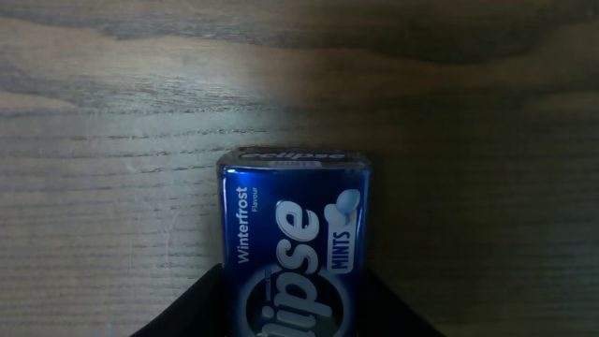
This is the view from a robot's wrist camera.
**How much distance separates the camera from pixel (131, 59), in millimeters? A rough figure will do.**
92 millimetres

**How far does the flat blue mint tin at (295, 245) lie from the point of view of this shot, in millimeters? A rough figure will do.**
81 millimetres

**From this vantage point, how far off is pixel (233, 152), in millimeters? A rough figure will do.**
95 millimetres

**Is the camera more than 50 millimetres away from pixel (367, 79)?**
Yes

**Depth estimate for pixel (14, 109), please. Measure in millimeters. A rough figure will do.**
95 millimetres

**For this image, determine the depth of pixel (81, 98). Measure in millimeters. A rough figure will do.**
94 millimetres

